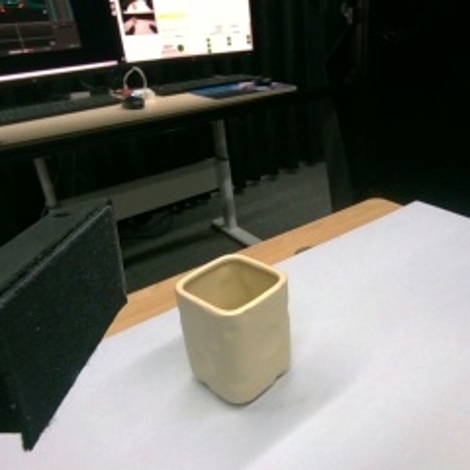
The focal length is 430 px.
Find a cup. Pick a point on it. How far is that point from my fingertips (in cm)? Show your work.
Where the fingertips would meet: pixel (326, 243), depth ≈ 11.2 cm
Cup: pixel (232, 294), depth ≈ 42.7 cm
Forward = object depth − fingertip depth = 42.7 − 11.2 = 31.5 cm
Right of the fingertips ≈ -6.6 cm
Down from the fingertips ≈ 5.7 cm
Total distance = √(forward² + right² + down²) = √(31.5² + (-6.6)² + 5.7²) = 32.7 cm
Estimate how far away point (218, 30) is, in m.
1.748
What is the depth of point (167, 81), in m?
2.119
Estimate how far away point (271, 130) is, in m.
2.680
